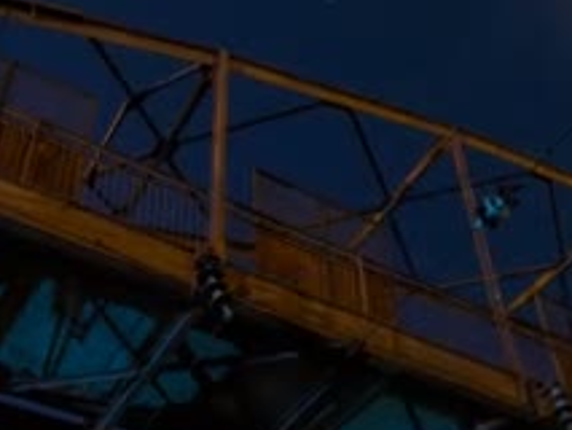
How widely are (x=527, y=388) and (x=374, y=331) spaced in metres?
2.34

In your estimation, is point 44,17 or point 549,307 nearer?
point 44,17

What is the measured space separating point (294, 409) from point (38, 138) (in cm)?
426

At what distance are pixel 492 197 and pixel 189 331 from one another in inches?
249

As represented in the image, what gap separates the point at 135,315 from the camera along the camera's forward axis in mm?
8534

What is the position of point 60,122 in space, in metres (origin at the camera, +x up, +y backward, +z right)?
(1.04, -9.32, -2.57)

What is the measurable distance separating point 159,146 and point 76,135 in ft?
6.14

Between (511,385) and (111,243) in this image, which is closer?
(111,243)

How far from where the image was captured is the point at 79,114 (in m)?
9.59

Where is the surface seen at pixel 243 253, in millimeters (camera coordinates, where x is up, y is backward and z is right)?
(-468, -9568, -513)

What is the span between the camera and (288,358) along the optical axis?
896cm

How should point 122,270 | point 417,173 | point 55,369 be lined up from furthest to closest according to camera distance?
point 417,173 → point 55,369 → point 122,270

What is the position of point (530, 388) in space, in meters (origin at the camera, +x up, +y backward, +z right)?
(-2.16, -10.14, 3.02)

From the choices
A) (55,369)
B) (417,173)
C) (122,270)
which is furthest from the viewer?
(417,173)

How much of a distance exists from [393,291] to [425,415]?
1755mm

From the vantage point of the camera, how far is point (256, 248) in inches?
386

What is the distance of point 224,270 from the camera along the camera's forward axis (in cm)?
819

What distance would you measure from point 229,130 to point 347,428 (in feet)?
13.8

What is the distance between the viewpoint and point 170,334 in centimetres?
797

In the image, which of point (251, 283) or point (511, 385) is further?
point (511, 385)

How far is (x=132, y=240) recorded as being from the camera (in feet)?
26.4

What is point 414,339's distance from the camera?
961cm

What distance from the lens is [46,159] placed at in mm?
8798
